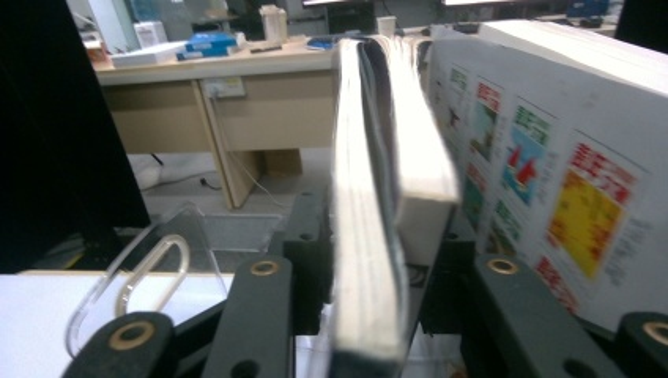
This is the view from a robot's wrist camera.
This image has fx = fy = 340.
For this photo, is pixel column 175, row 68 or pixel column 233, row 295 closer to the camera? Pixel column 233, row 295
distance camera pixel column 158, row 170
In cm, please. 222 cm
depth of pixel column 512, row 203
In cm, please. 12 cm
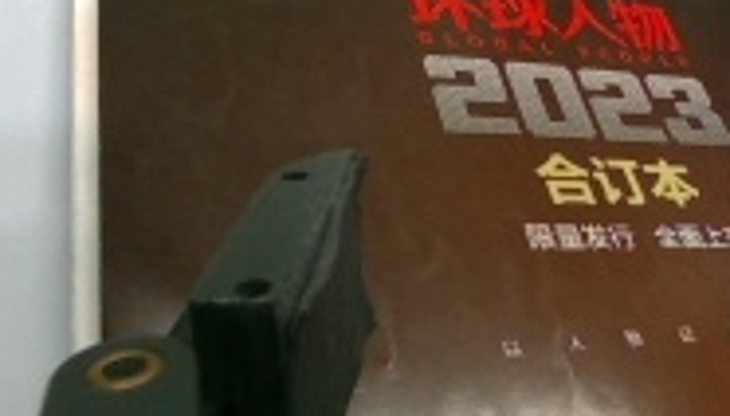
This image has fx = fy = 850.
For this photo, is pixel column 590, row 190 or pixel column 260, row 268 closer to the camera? Pixel column 260, row 268
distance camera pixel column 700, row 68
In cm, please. 22 cm
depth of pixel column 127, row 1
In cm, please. 17 cm
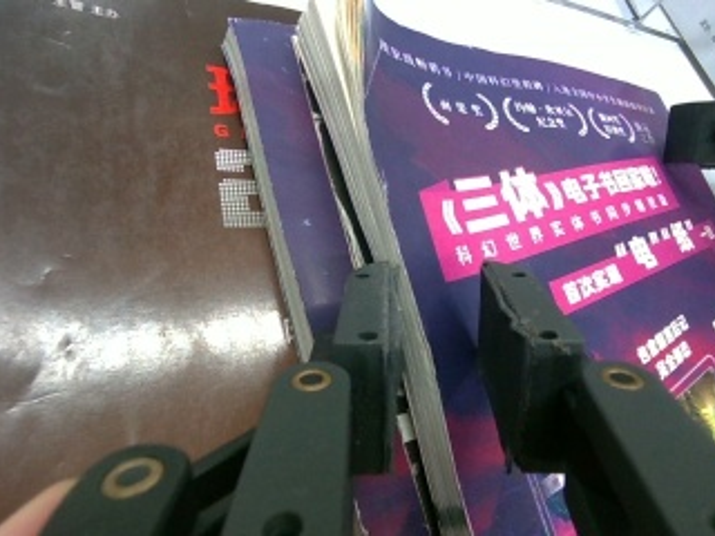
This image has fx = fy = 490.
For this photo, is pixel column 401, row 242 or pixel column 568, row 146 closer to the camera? Pixel column 401, row 242
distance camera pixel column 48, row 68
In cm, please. 11 cm
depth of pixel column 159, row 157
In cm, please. 12 cm
